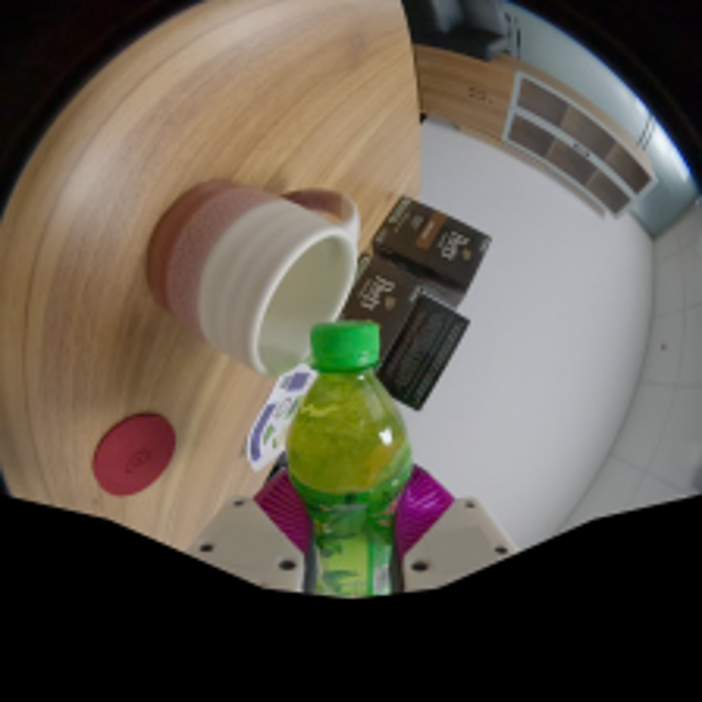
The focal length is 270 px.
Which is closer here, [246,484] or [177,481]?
[177,481]

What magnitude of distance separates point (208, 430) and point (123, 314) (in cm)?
16.3

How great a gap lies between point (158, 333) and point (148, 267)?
44 mm

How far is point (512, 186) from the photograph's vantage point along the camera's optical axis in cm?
142.3

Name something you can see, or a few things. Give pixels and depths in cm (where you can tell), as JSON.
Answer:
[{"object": "pink cup", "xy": [258, 264], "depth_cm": 8.5}, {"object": "red disc", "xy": [133, 452], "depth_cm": 13.7}, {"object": "green-capped bottle", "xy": [346, 440], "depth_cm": 9.4}, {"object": "round wooden table", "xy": [158, 142]}]

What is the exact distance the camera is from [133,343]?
0.12 m

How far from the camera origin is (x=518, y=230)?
4.639 feet

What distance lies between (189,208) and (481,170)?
209.3cm

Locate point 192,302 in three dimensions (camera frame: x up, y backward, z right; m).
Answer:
(0.019, -0.096, -0.065)

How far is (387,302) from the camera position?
0.33 m

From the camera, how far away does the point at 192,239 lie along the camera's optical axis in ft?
0.30

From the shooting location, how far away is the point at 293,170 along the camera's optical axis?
0.16m

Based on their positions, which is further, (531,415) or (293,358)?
(531,415)

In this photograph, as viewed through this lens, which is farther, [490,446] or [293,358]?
[490,446]

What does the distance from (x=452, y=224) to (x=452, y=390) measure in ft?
4.19

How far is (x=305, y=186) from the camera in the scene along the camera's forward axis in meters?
0.18

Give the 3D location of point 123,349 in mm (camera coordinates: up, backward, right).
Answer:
(0, -110, -126)

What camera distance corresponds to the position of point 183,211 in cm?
9.5
